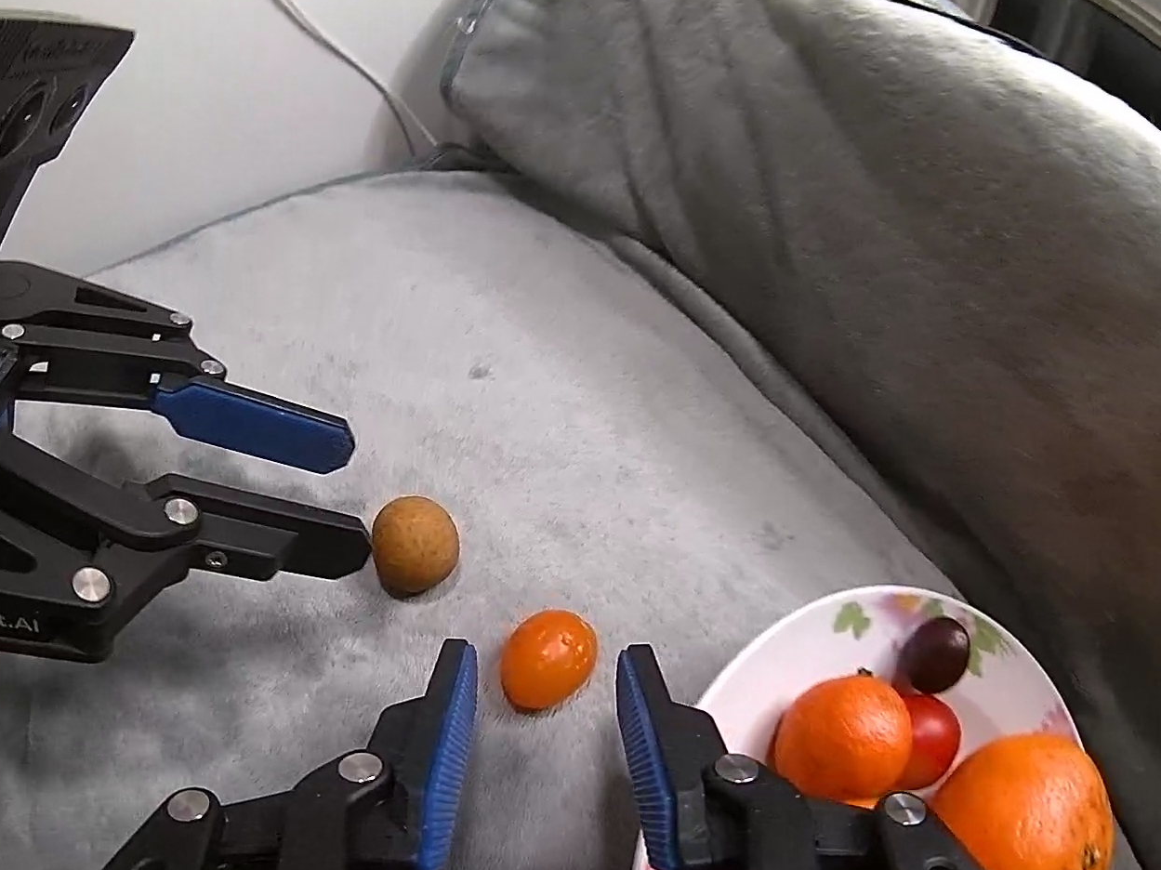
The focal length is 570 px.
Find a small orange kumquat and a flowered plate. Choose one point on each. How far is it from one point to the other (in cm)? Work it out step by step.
Small orange kumquat: at (547, 658), depth: about 14.5 cm
Flowered plate: at (992, 630), depth: about 14.7 cm
Gap across the image: about 15.2 cm
Depth gap = 14.7 - 14.5 = 0.2 cm
Total distance = sqrt(gap across the image^2 + depth gap^2) = sqrt(15.2^2 + 0.2^2) = 15.2 cm
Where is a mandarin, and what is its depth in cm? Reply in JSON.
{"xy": [844, 739], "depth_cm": 11.2}
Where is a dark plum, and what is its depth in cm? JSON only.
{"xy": [938, 653], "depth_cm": 13.4}
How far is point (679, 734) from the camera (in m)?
0.088
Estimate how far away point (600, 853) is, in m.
0.131
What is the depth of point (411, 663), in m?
0.157
